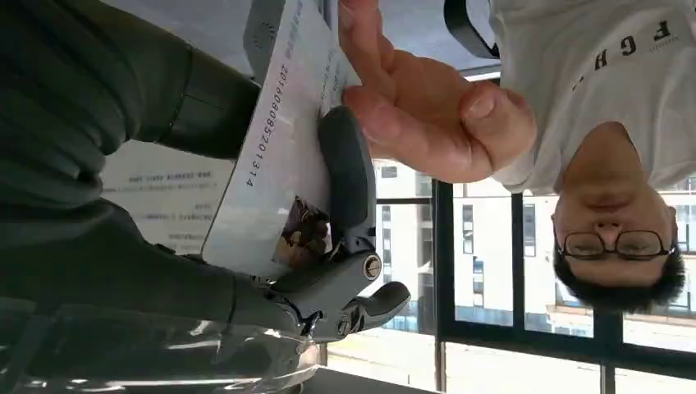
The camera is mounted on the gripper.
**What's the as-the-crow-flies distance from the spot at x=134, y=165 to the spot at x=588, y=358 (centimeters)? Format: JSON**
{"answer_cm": 466.2}

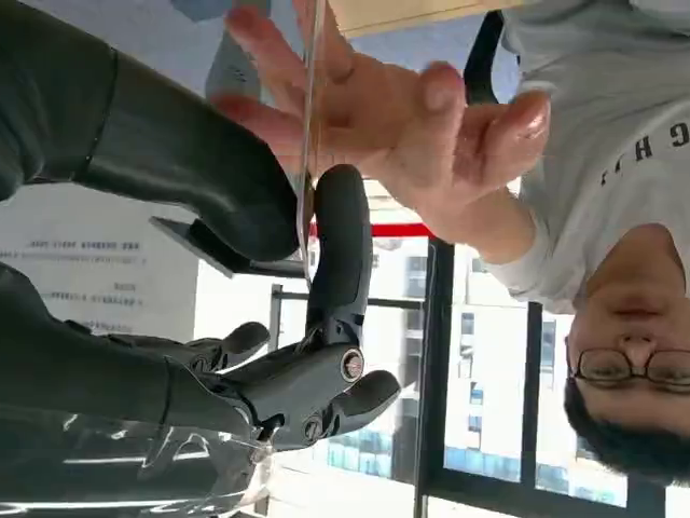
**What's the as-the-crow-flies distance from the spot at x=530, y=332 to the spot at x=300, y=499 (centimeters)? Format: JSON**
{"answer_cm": 233.1}

